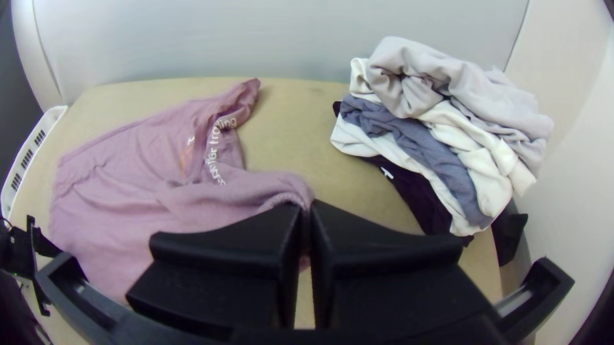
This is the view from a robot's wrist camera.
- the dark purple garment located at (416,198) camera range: 0.268 m.
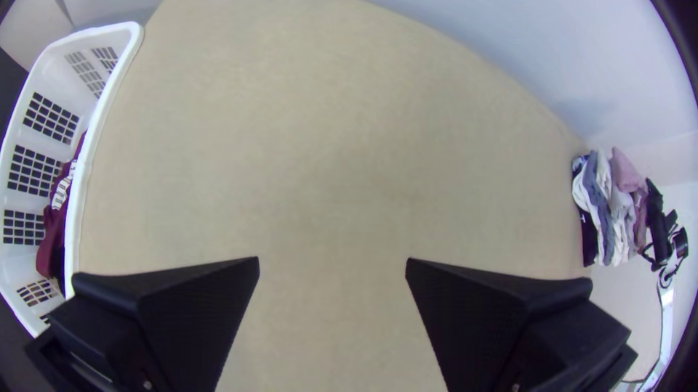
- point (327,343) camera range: 0.256 m.
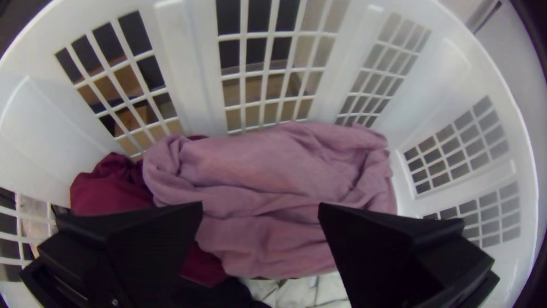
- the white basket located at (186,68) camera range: 0.133 m.
